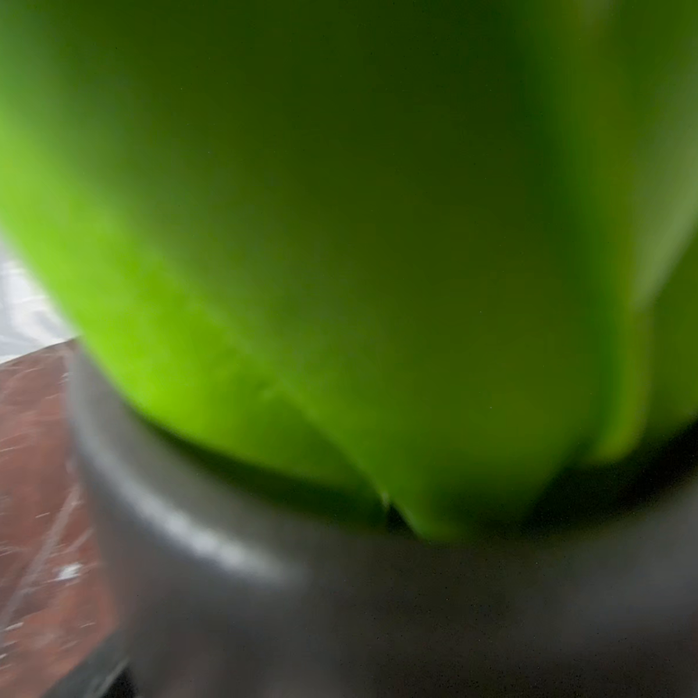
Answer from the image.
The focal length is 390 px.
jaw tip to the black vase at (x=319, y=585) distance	4.8 cm
